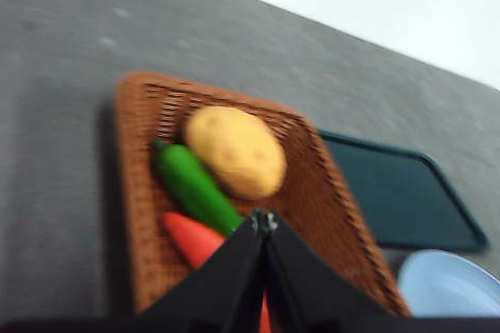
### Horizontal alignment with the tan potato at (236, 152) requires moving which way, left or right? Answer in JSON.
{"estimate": "left"}

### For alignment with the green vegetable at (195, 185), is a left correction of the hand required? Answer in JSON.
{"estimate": true}

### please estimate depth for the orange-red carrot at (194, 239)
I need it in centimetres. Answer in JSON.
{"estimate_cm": 33.4}

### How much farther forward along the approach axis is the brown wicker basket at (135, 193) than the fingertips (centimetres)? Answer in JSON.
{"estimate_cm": 15.7}

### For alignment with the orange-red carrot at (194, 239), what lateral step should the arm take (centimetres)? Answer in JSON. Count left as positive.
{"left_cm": 5.0}

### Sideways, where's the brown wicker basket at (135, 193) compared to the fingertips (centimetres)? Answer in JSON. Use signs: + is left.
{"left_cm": 8.0}

